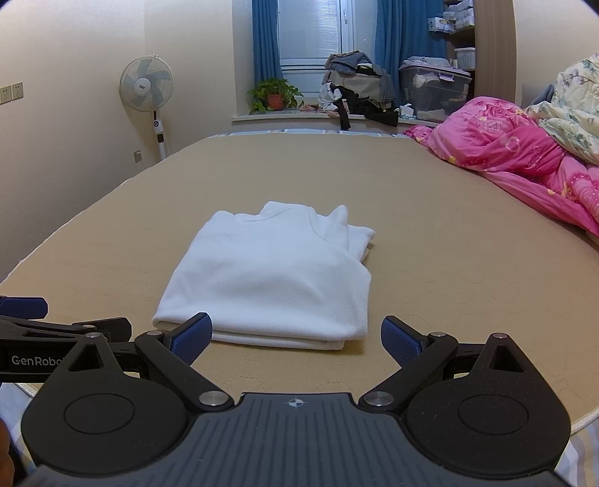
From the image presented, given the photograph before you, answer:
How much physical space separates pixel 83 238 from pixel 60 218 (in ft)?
3.922

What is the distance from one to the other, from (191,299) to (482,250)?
0.503 meters

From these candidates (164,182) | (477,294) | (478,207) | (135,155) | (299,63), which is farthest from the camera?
(299,63)

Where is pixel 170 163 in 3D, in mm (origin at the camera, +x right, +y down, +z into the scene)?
(-525, -357, 1020)

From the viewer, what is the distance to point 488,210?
0.612 meters

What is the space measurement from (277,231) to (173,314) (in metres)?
0.194

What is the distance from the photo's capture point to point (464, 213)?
1.930 ft

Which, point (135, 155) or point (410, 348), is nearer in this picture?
point (410, 348)

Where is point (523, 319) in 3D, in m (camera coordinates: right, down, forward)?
(0.322, 0.099, 0.298)

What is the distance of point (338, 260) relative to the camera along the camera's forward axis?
0.327 metres

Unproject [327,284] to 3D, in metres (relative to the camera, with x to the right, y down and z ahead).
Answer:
(0.031, 0.038, 0.315)

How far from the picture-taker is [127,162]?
1.776 meters

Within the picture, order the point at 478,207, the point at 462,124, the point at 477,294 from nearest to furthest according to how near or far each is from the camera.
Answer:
the point at 477,294 < the point at 478,207 < the point at 462,124

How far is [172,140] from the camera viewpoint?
6.564 feet

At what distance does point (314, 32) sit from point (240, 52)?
835 mm

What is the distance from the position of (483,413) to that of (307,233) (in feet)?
1.181

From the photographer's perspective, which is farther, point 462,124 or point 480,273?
point 462,124

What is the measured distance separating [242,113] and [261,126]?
24.9 cm

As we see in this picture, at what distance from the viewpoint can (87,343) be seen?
70 mm

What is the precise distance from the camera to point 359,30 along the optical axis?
201.7 centimetres

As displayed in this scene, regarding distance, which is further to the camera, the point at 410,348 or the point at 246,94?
the point at 246,94

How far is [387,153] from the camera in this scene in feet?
3.443

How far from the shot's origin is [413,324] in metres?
0.313
